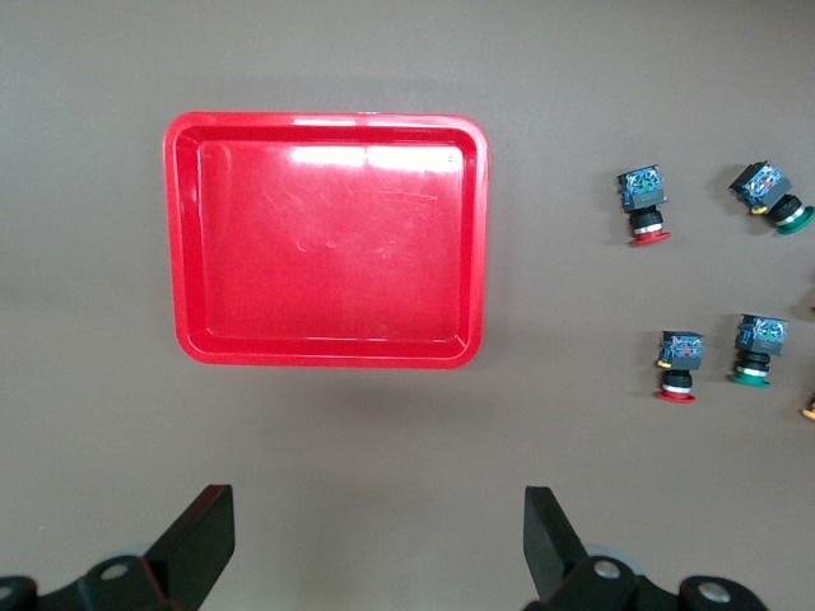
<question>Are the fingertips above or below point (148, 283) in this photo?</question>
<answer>The fingertips appear below point (148, 283) in the photo.</answer>
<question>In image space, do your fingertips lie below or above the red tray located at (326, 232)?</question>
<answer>The fingertips appear below the red tray located at (326, 232) in the frame.</answer>
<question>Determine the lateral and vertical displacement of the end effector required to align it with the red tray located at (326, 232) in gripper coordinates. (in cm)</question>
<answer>Move 8.3 cm left and 11.5 cm up.</answer>
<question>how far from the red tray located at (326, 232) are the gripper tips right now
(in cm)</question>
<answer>My estimate: 40.9 cm.</answer>
